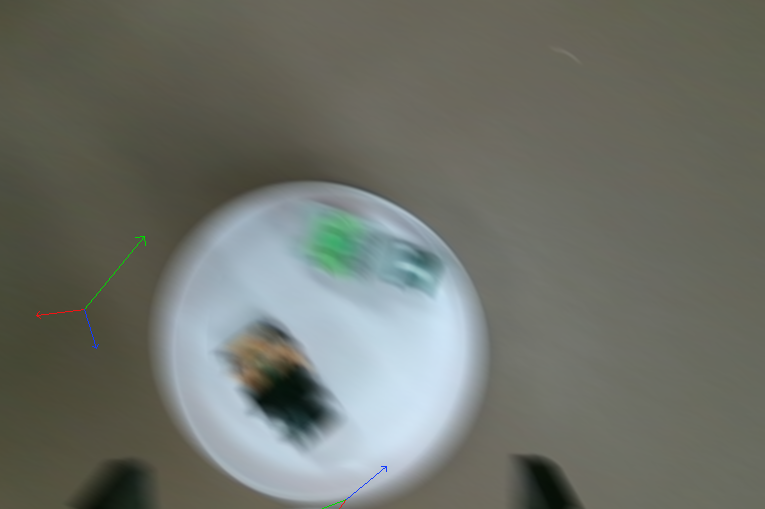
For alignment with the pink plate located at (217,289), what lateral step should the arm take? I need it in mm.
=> left: 82 millimetres
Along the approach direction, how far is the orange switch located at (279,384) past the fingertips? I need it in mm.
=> 185 millimetres
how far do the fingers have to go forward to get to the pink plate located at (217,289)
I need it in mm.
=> 218 millimetres
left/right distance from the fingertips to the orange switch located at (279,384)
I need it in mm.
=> left: 41 millimetres
